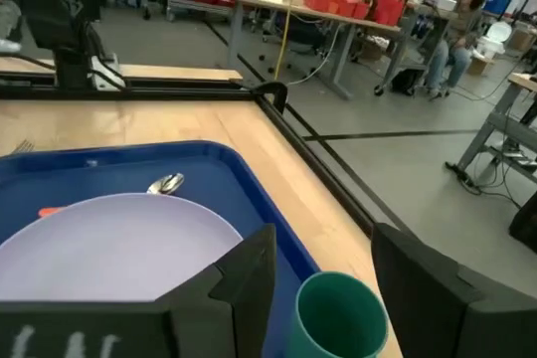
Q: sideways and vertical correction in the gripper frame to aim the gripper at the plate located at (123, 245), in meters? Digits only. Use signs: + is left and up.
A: 0.20, -0.14
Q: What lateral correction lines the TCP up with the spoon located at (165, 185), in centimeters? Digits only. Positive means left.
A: 19
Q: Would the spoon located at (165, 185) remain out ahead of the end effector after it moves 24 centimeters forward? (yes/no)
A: yes
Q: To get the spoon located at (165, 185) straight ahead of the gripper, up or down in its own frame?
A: down
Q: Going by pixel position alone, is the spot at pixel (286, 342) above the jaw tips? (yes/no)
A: no
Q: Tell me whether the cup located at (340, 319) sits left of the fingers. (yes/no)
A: no
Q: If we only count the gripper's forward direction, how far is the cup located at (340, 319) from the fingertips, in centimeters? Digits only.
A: 14
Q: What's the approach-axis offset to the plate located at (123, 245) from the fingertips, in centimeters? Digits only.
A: 21
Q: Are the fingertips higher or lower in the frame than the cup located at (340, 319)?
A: higher
